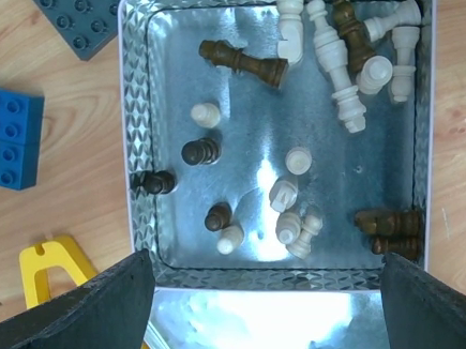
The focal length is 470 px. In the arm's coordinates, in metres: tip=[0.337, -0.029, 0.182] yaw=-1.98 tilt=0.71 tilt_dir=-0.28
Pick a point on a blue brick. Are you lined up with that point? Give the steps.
Blue brick: at (5, 160)
Spot straight below the gripper: (290, 197)
Offset right in the image ≈ -0.190 m
Offset up in the image ≈ 0.016 m
Image right, in the arm's axes = (cos(yaw), sin(yaw)) = (cos(-1.98), sin(-1.98)) = (-0.398, -0.917)
Image up, in the arm's axes = (-sin(yaw), cos(yaw)) = (0.917, -0.398)
Move = offset right · image right + offset up · image up = -0.190 · (-0.398, -0.917) + 0.016 · (0.917, -0.398) = (0.090, 0.168) m
New position = tip + move = (0.337, -0.029) + (0.090, 0.168) = (0.427, 0.139) m
Distance to move = √(0.090² + 0.168²) = 0.191 m
Lined up (within 0.02 m)? 0.191 ≥ 0.02, so no
